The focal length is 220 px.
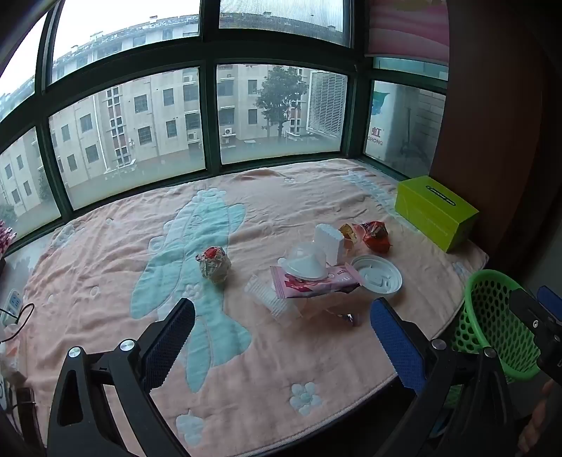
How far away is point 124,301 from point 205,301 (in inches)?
6.24

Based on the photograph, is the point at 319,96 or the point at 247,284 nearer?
the point at 247,284

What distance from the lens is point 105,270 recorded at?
34.7 cm

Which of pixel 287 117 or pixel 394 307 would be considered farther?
pixel 287 117

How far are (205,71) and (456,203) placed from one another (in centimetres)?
80.5

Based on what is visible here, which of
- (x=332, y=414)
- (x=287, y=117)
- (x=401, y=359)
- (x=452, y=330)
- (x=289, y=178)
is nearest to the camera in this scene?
(x=401, y=359)

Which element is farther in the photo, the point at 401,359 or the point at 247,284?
the point at 247,284

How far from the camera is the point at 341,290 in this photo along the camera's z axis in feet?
0.919

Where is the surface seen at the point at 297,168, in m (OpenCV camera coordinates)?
(0.061, -0.258, 0.760)

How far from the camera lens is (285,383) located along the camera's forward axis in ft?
0.723

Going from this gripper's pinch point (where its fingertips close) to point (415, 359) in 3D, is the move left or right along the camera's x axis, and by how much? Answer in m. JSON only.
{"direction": "right", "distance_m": 0.051}

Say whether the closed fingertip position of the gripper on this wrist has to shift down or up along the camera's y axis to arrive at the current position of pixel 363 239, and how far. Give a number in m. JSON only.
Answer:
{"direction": "up", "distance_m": 0.033}

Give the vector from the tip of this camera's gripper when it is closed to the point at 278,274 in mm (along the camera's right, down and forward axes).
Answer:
(-2, 14, 168)

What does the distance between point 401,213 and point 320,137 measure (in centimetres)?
52.5

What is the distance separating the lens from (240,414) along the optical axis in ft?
0.607

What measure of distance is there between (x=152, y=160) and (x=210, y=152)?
210mm

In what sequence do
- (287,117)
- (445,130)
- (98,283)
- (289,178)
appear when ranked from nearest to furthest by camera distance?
(98,283)
(445,130)
(289,178)
(287,117)

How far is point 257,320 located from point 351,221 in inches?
12.82

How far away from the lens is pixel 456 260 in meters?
0.383

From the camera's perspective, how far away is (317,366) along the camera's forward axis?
237mm

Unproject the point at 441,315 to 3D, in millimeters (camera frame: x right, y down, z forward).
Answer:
(276, 130, 277)

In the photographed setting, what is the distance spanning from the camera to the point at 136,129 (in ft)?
1.722

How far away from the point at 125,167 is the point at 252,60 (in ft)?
1.824

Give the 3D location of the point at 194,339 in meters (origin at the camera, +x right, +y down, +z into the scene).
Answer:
(-0.121, 0.140, 0.264)

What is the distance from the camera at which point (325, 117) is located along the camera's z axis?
31.87 inches

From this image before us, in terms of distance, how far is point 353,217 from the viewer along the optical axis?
513 mm

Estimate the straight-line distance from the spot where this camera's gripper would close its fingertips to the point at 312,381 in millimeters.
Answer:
171
